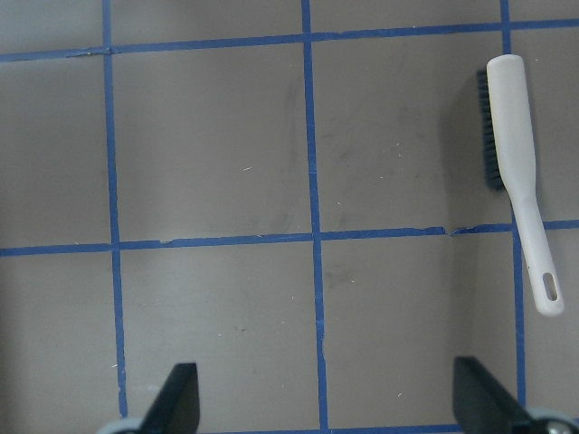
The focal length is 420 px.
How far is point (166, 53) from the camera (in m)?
0.500
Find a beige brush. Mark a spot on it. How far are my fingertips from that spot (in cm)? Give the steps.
Where the fingertips would meet: pixel (322, 369), depth ≈ 16.0 cm
Beige brush: pixel (521, 172), depth ≈ 44.7 cm
Ahead = object depth - fingertip depth = 44.7 - 16.0 = 28.7 cm
Right of the fingertips ≈ 23.4 cm
Down from the fingertips ≈ -10.7 cm
Total distance = √(ahead² + right² + down²) = √(28.7² + 23.4² + (-10.7)²) = 38.5 cm
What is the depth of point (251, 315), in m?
0.505
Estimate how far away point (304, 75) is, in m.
0.497
